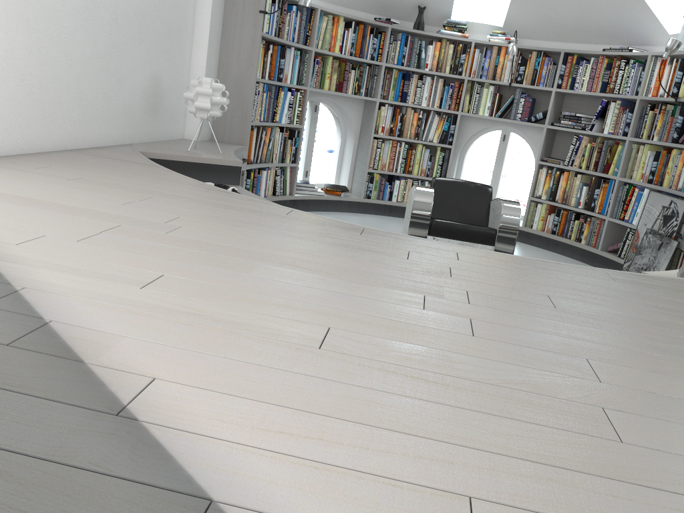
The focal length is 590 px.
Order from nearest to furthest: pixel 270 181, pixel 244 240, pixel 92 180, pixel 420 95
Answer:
pixel 244 240, pixel 92 180, pixel 270 181, pixel 420 95

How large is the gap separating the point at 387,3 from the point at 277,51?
162 cm

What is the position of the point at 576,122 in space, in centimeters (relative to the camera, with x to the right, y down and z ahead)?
(240, -119, 604)

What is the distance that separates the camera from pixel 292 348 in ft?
4.05

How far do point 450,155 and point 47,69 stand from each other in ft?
14.8

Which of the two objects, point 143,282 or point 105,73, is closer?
point 143,282

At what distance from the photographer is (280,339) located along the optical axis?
127 cm

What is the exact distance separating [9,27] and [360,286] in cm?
224

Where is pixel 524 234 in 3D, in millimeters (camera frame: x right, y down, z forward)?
(1996, -43, 6469)

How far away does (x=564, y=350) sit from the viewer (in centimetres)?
147

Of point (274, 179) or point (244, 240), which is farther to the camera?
point (274, 179)

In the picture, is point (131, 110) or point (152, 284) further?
point (131, 110)

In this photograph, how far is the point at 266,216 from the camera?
97.3 inches

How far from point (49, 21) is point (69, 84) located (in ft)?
1.20

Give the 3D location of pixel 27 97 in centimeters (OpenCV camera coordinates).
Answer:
(-159, -71, 299)

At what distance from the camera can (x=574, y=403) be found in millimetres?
1187

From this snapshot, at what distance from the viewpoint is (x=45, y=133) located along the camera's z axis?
319cm

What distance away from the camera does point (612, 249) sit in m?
5.71

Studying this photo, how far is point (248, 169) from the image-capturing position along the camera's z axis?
5.32 meters

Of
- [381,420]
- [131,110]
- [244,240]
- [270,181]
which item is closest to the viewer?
[381,420]

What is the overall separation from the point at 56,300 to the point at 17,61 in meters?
2.11

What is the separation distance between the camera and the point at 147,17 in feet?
13.2

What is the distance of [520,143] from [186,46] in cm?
2756
